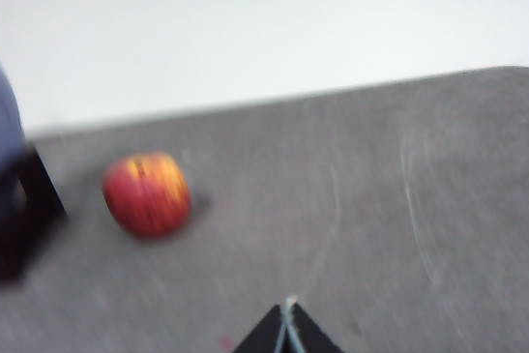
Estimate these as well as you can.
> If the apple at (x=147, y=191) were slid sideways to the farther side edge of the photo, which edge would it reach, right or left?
right
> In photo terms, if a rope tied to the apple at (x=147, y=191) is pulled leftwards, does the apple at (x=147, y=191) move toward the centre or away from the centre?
away from the centre
